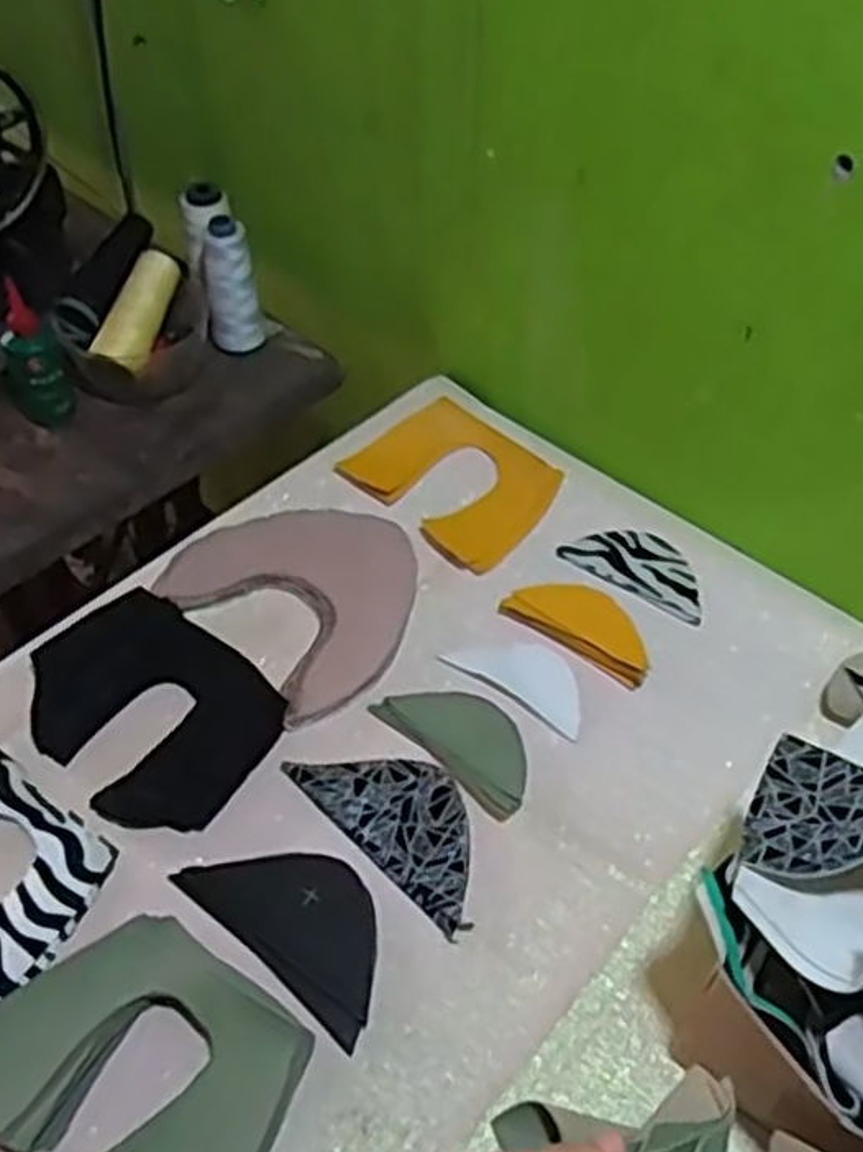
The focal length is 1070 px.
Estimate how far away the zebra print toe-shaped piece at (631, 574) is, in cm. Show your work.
Edge pixels: (559, 546), (703, 618)
Physical size ~ 12.0 cm
Size in pixels = sqrt((703 - 559)**2 + (618 - 546)**2) = 161 px
Distance from the camera = focal length * physical size / size in pixels = 1070 * 12.0 / 161 = 79.8 cm
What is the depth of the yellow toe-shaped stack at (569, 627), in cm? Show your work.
Edge pixels: (509, 594), (647, 674)
Physical size ~ 11.1 cm
Size in pixels = sqrt((647 - 509)**2 + (674 - 594)**2) = 160 px
Distance from the camera = focal length * physical size / size in pixels = 1070 * 11.1 / 160 = 74.2 cm
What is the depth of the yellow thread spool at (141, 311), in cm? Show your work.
Edge pixels: (169, 254), (113, 365)
Physical size ~ 10.3 cm
Size in pixels = sqrt((169 - 113)**2 + (365 - 254)**2) = 124 px
Distance from the camera = focal length * physical size / size in pixels = 1070 * 10.3 / 124 = 88.9 cm
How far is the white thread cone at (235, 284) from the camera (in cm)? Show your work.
Edge pixels: (225, 213), (241, 355)
Physical size ~ 12.1 cm
Size in pixels = sqrt((241 - 225)**2 + (355 - 213)**2) = 143 px
Distance from the camera = focal length * physical size / size in pixels = 1070 * 12.1 / 143 = 90.5 cm
